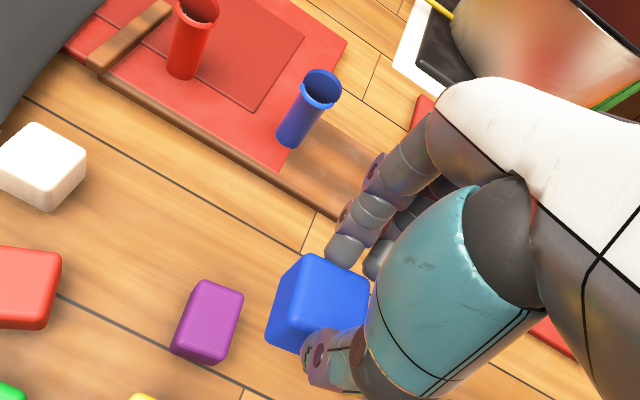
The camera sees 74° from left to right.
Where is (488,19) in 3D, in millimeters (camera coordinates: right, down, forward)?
(247, -265, 621)

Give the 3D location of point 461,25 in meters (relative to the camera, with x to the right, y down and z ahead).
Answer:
(0.224, -0.276, 0.671)

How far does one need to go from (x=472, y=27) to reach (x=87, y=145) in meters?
0.57

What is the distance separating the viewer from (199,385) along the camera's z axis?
0.29 metres

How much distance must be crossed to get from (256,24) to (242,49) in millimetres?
51

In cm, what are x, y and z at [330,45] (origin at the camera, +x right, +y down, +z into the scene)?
(1.3, -19.5, 53.5)

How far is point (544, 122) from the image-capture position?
0.313 feet

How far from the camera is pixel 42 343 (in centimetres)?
26.4

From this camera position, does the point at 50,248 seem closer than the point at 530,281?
No

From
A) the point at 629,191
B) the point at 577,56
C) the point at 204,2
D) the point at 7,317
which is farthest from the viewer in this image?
the point at 577,56

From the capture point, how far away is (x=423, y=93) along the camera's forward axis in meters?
0.61

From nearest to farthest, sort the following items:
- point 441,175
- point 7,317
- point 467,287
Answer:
point 467,287 → point 441,175 → point 7,317

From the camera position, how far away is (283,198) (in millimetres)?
403

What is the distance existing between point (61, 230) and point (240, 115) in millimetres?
185

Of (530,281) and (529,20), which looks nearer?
(530,281)

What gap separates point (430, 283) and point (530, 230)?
26mm

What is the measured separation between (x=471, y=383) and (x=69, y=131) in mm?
417

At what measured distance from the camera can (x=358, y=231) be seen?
0.21 m

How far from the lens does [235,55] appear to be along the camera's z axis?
443 millimetres

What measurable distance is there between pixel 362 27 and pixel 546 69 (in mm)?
266

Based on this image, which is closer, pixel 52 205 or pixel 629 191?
pixel 629 191

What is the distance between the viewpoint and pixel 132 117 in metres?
0.37

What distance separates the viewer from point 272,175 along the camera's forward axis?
39.5cm
